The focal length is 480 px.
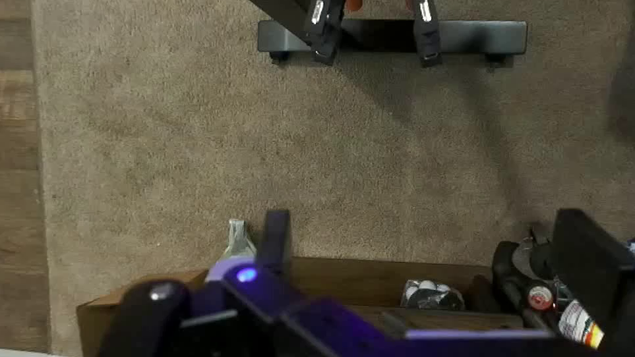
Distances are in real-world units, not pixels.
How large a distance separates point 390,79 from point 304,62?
238 mm

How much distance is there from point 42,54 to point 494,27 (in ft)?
4.21

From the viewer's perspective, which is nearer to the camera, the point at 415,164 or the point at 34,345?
the point at 415,164

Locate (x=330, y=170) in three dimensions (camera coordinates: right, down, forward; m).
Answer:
(0.035, -0.021, 1.331)

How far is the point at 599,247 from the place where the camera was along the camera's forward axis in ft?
0.43

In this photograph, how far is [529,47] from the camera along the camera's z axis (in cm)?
119.6

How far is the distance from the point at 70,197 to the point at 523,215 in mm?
1324

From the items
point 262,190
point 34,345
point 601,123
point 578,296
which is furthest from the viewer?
point 34,345

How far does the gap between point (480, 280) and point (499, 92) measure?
1.575 ft

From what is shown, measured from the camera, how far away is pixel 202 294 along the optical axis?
119 millimetres

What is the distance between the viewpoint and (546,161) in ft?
3.97

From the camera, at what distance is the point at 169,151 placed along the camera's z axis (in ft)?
4.68

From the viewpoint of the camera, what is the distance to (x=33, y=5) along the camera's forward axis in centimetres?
145.9

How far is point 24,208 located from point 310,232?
36.48 inches

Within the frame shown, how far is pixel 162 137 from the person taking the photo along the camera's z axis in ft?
4.68

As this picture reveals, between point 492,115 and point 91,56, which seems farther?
point 91,56

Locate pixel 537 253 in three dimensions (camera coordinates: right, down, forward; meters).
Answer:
(0.515, 0.176, 1.110)

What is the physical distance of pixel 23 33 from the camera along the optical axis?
1.48 m

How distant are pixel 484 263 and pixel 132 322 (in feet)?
4.18

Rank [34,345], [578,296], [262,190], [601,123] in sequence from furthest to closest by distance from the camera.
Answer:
[34,345] → [262,190] → [601,123] → [578,296]

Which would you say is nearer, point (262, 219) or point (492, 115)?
point (492, 115)

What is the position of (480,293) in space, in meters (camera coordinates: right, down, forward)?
(0.393, 0.278, 1.151)

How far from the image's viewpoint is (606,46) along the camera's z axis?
1.16 m
